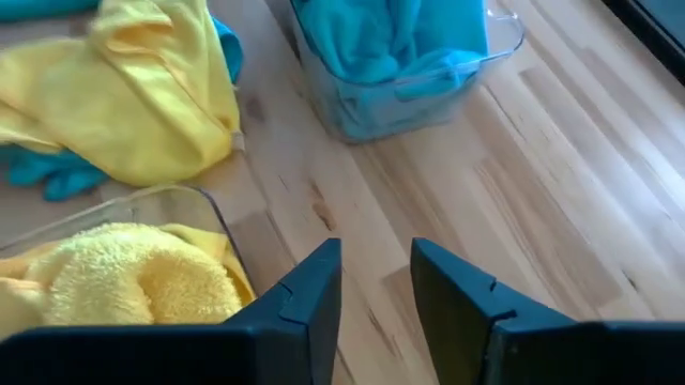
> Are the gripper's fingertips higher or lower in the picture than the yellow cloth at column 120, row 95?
lower
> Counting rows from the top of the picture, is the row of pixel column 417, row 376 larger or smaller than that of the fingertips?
larger
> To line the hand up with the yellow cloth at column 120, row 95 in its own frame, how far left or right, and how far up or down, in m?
left by 0.207 m / up by 0.030 m
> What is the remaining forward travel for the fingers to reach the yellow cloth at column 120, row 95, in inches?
8.4 in
